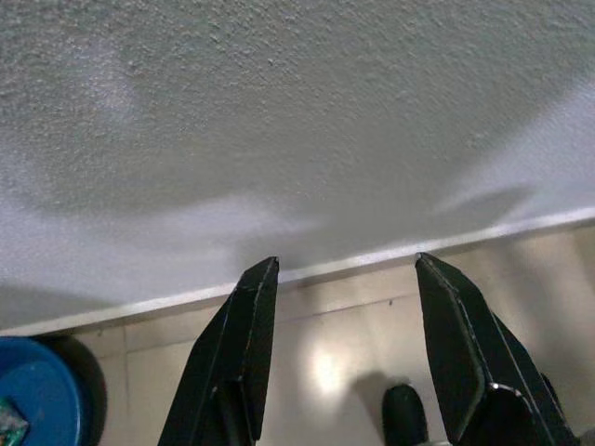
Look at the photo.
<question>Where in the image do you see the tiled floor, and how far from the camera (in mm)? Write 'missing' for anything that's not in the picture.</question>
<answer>(335,363), 661 millimetres</answer>
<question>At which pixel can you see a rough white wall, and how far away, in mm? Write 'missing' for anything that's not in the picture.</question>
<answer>(280,111), 185 millimetres</answer>
